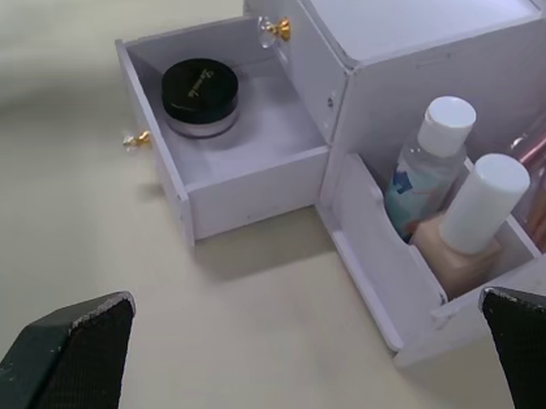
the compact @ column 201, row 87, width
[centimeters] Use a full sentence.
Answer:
The real width of the compact @ column 201, row 87 is roughly 5 cm.
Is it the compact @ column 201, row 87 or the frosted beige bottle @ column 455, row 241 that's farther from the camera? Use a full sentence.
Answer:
Of the compact @ column 201, row 87 and the frosted beige bottle @ column 455, row 241, the more distant from the viewpoint is the compact.
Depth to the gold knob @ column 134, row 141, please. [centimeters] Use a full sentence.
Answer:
The gold knob @ column 134, row 141 sits 33 cm from the camera.
